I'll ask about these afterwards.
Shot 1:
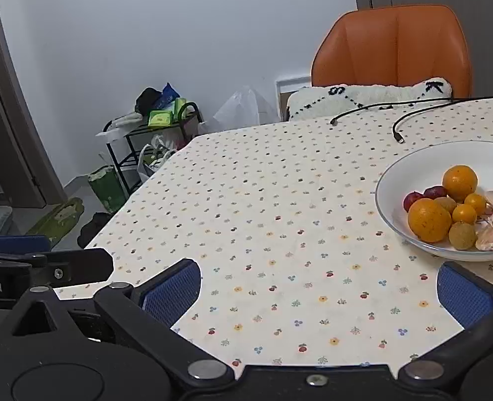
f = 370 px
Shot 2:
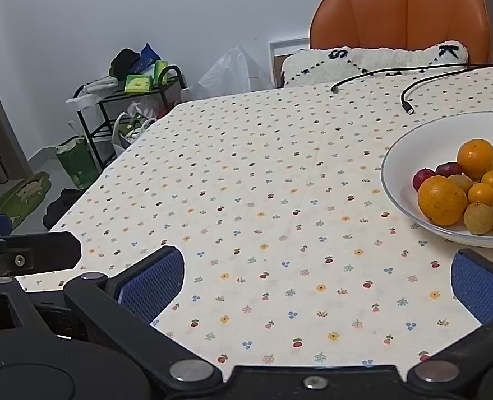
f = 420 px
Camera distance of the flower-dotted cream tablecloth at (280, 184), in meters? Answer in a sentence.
Relative to the camera, the flower-dotted cream tablecloth at (280, 184) sits at a depth of 0.464 m.
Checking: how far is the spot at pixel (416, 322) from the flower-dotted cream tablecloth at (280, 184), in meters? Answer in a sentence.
The flower-dotted cream tablecloth at (280, 184) lies at a distance from the spot at pixel (416, 322) of about 0.235 m.
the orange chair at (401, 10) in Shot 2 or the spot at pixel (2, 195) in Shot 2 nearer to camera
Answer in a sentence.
When the orange chair at (401, 10) in Shot 2 and the spot at pixel (2, 195) in Shot 2 are compared by distance to the camera, the closer is the orange chair at (401, 10) in Shot 2.
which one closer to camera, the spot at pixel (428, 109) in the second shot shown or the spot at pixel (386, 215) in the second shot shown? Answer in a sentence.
Looking at the spot at pixel (428, 109) in the second shot shown and the spot at pixel (386, 215) in the second shot shown, what sits nearer the lens is the spot at pixel (386, 215) in the second shot shown.
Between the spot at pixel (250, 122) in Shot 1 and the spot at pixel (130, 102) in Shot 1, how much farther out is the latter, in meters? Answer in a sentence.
Taking the spot at pixel (250, 122) in Shot 1 as the reference, the spot at pixel (130, 102) in Shot 1 is farther away by 0.477 m.
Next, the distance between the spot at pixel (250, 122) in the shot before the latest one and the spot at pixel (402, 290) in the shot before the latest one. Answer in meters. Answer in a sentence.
As the crow flies, the spot at pixel (250, 122) in the shot before the latest one to the spot at pixel (402, 290) in the shot before the latest one is 1.604 m.
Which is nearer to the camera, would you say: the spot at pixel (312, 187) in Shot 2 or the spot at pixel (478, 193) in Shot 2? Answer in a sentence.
The spot at pixel (312, 187) in Shot 2 and the spot at pixel (478, 193) in Shot 2 differ in depth, and the closer of them is the spot at pixel (478, 193) in Shot 2.
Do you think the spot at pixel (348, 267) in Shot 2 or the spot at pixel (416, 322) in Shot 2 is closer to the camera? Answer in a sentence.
Of the spot at pixel (348, 267) in Shot 2 and the spot at pixel (416, 322) in Shot 2, the one in front from the camera's view is the spot at pixel (416, 322) in Shot 2.
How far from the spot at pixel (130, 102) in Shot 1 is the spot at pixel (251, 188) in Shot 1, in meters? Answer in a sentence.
From the spot at pixel (251, 188) in Shot 1 to the spot at pixel (130, 102) in Shot 1 it is 2.026 m.
